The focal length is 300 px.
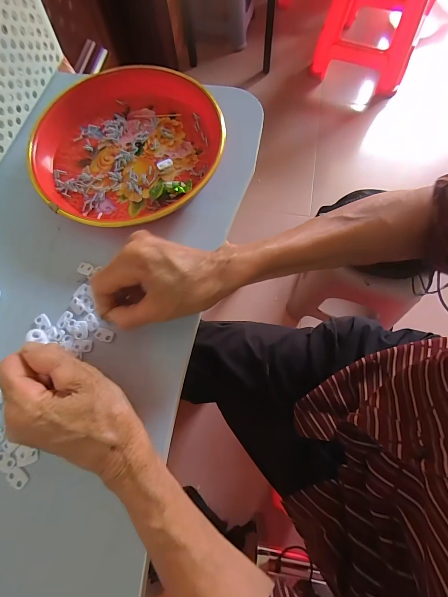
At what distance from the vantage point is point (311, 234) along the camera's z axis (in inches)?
10.68

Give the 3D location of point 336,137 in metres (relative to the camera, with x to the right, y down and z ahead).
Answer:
(0.519, -0.747, 1.403)

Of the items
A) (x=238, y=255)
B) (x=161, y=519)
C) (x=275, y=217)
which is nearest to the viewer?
(x=161, y=519)

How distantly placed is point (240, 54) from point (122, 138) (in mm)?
1491

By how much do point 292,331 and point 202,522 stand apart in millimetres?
301

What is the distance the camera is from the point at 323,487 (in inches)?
13.73

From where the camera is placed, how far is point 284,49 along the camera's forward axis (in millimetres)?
1475

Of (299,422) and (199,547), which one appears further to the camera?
(299,422)

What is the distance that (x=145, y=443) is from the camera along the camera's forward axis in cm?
21.9

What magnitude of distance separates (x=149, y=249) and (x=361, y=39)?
2262 mm

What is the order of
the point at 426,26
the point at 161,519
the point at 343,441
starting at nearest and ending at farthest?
the point at 161,519 → the point at 343,441 → the point at 426,26

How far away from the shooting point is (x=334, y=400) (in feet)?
1.240

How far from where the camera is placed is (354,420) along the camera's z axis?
0.305 meters

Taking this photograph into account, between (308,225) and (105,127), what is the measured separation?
0.926ft

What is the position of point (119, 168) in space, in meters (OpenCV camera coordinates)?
(-0.122, -0.152, 0.353)

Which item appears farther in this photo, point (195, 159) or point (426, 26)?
point (426, 26)

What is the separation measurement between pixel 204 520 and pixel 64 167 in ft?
1.273

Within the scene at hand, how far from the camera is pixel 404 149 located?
2.100 meters

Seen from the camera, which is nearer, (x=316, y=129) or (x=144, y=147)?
(x=144, y=147)

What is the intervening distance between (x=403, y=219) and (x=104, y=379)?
28.6 cm

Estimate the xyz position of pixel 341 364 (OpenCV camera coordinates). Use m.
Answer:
(0.150, 0.084, 0.386)

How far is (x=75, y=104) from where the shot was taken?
1.206 ft

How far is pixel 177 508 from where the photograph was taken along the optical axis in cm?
21.3
